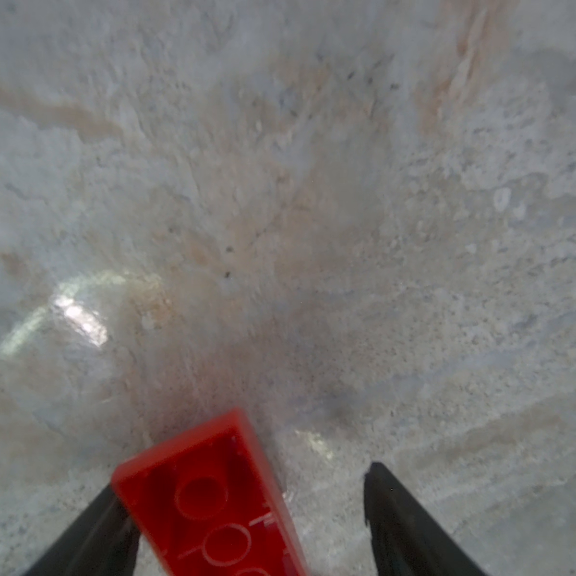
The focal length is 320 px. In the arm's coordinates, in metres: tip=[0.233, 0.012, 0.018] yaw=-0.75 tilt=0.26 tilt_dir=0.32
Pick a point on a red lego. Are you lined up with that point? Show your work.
Red lego: pixel (199, 493)
Where the gripper would land: (252, 482)
Error right in the image ≈ -0.015 m
Error up in the image ≈ 0.007 m, after correcting for the viewing angle (in raw pixels, the point is below the landing spot)
Image right, in the arm's axes = (cos(yaw), sin(yaw)) = (cos(-0.75), sin(-0.75)) = (0.732, -0.682)
Image up, in the arm's axes = (-sin(yaw), cos(yaw)) = (0.682, 0.732)
Move = error right × image right + error up × image up = -0.015 × (0.732, -0.682) + 0.007 × (0.682, 0.732) = (-0.006, 0.015) m
New position = tip + move = (0.233, 0.012) + (-0.006, 0.015) = (0.227, 0.027) m
Length of the move = √((-0.006)² + 0.015²) = 0.016 m
Lined up (within 0.02 m)? 0.016 < 0.02, so yes
